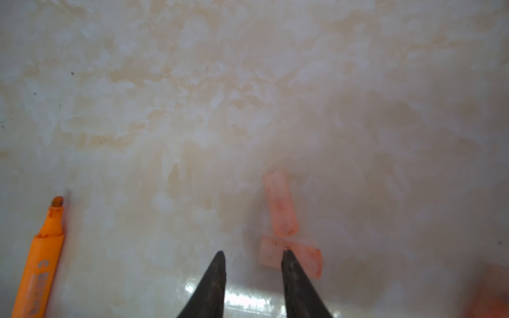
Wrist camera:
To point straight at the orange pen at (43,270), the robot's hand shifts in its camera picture down.
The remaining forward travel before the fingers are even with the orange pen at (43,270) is 1.9 centimeters.
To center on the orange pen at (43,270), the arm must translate left.
